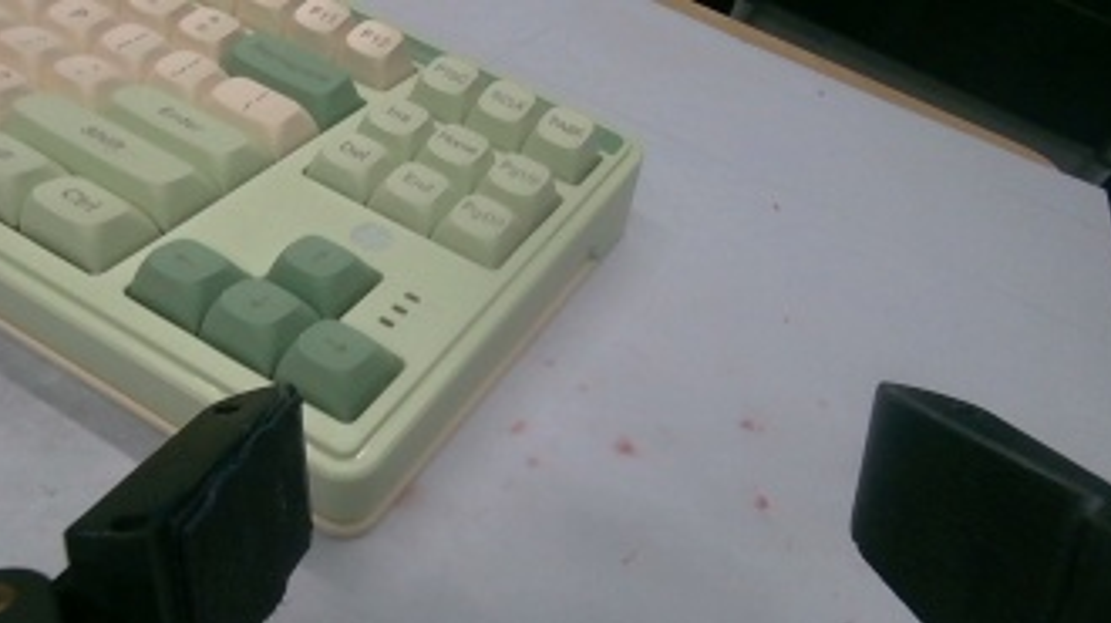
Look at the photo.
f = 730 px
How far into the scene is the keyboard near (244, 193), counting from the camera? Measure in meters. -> Approx. 0.177 m.
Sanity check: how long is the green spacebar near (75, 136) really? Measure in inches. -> Approx. 2.0 in.
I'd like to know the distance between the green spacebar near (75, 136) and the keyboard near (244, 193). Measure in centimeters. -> Approx. 3.8 cm.
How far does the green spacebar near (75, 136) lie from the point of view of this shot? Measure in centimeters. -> Approx. 16.8 cm.
